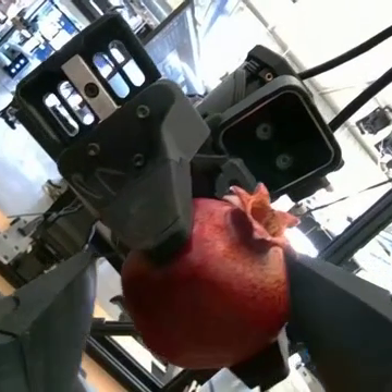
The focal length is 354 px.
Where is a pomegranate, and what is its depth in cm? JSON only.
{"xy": [206, 284], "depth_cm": 8.4}
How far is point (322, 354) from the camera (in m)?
0.083
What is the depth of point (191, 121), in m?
0.136
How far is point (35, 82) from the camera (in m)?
0.151
